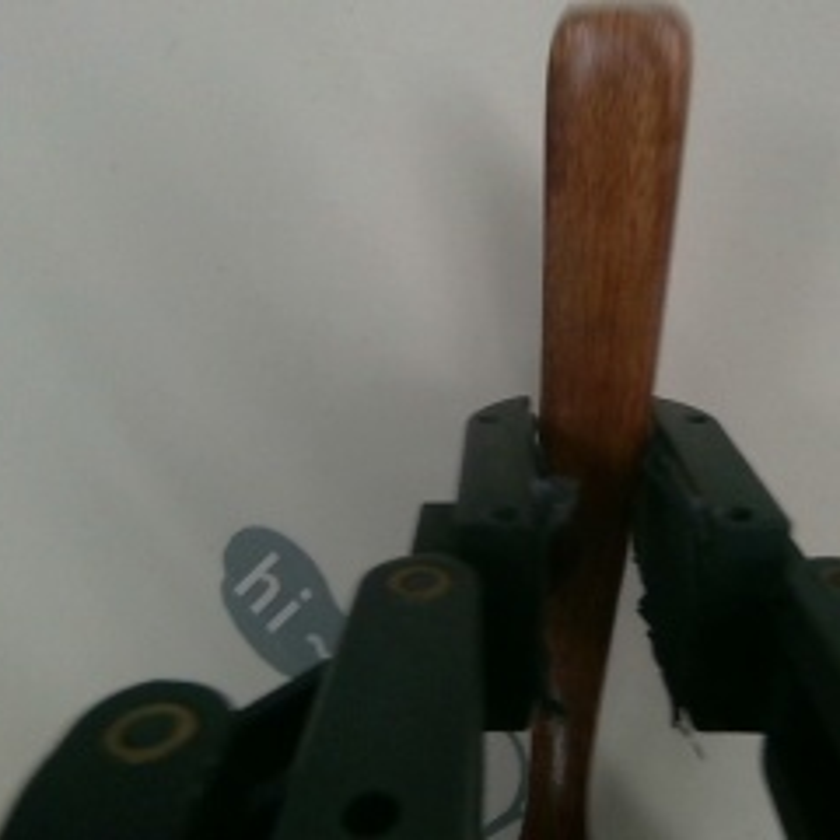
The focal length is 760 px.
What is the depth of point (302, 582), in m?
0.135
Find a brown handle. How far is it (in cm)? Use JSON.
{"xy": [621, 47], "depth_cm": 7.4}
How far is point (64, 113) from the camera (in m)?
0.141
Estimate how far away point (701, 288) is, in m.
0.129
